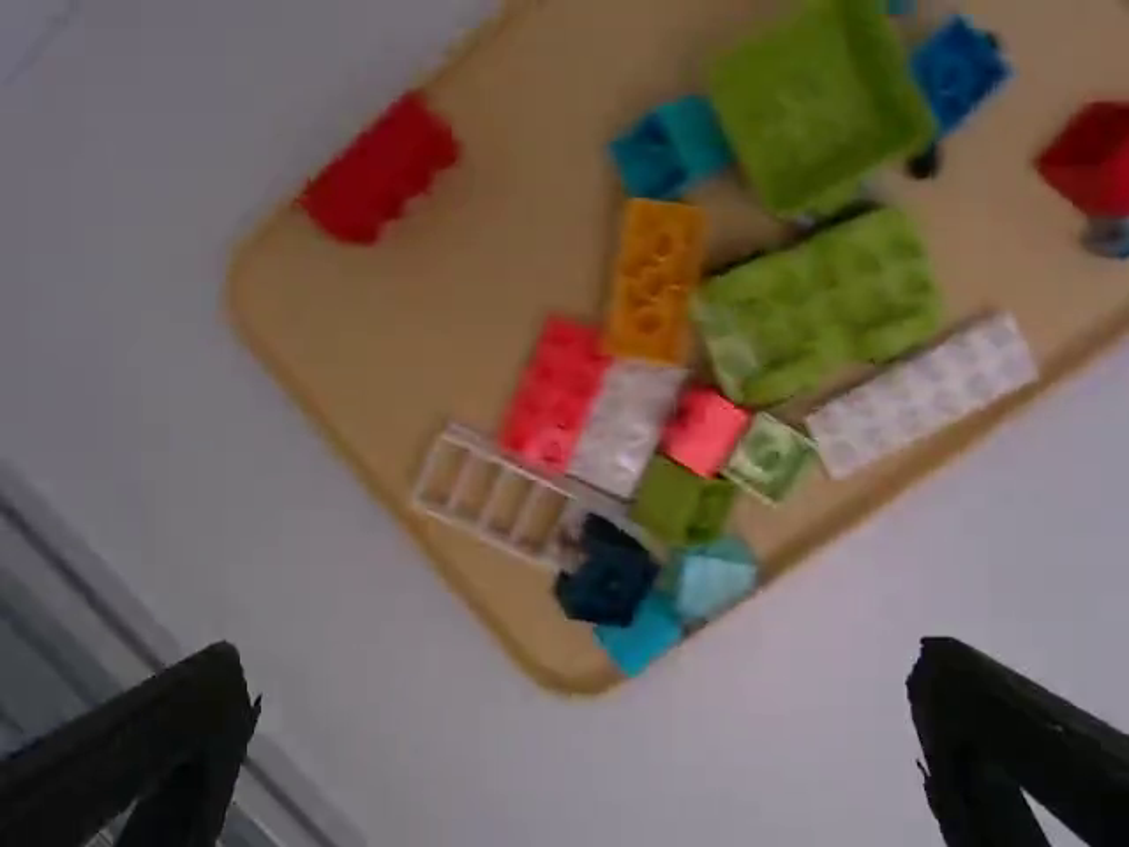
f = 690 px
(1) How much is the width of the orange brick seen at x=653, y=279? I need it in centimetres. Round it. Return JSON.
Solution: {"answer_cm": 3}
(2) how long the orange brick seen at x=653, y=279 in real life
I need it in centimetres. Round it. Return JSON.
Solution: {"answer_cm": 6}
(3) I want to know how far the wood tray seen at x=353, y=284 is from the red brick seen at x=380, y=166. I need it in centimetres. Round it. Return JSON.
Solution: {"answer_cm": 6}
